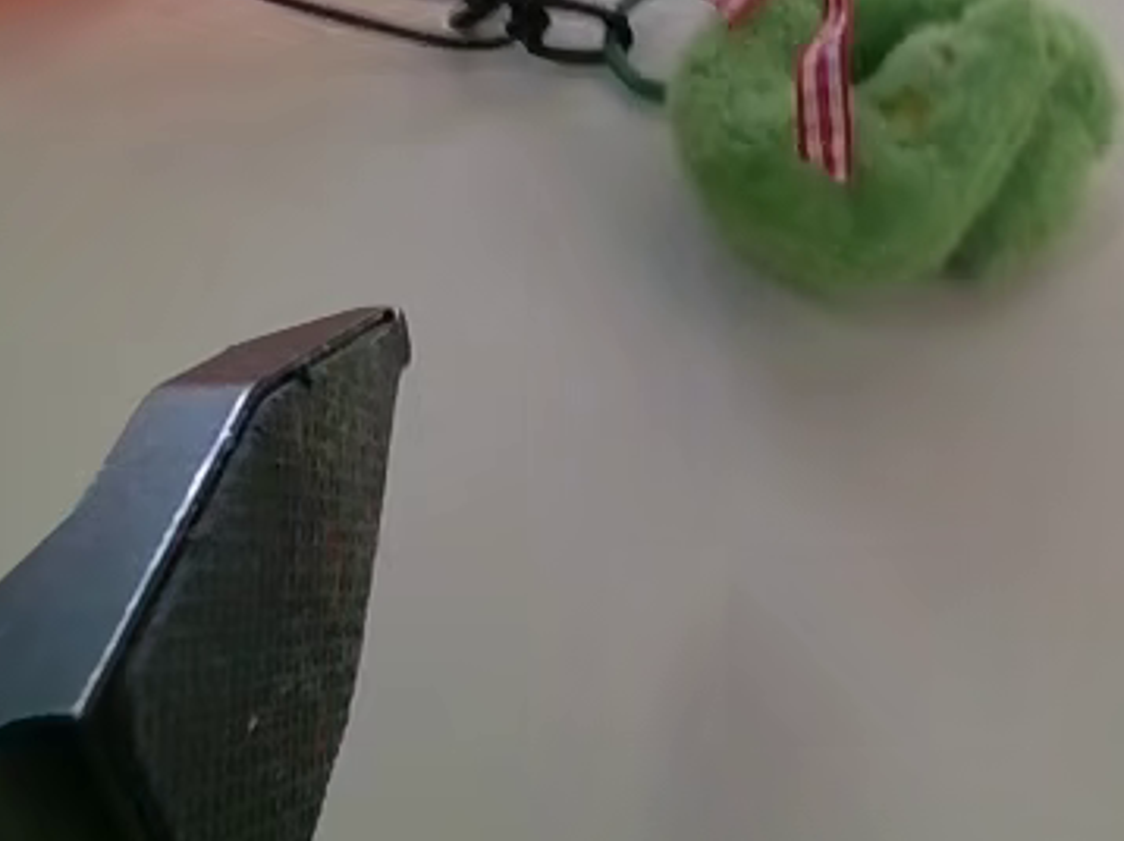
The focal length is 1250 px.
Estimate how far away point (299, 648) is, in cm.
7.6
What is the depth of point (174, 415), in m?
0.075
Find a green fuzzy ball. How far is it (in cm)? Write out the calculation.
Pixel: (984, 89)
Opposite edges: (680, 147), (1120, 103)
Apparent size = √((1120 - 680)² + (147 - 103)²) = 442 px
True size ≈ 6.8 cm
Depth = focal length · true size / apparent size = 1250 · 6.8 / 442 = 19.2 cm
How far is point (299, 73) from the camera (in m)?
0.206
